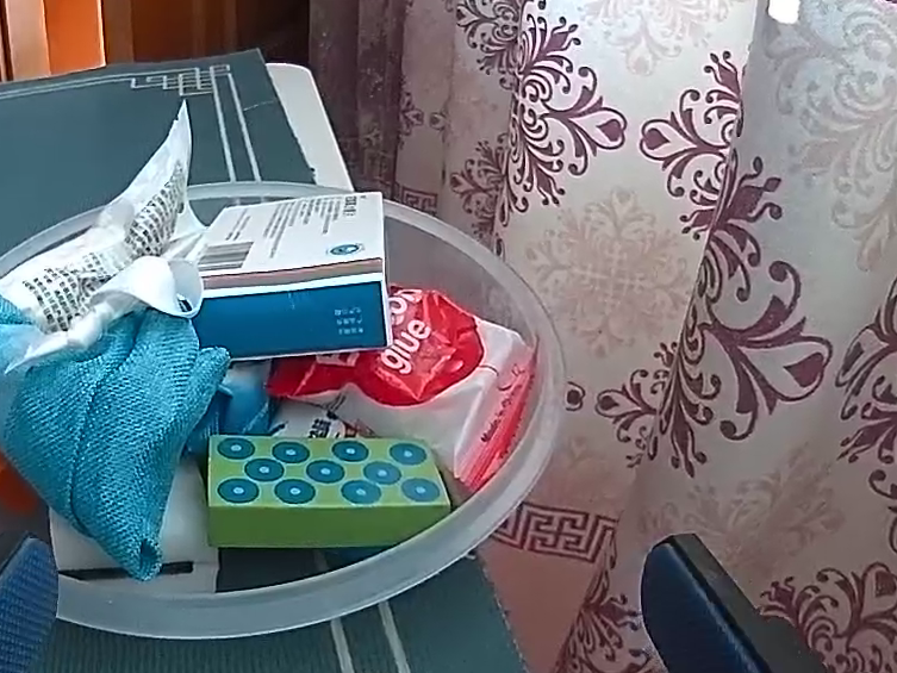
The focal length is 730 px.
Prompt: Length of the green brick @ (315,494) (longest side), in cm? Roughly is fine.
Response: Approx. 6 cm.

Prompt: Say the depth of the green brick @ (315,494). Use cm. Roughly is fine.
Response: Approx. 17 cm.

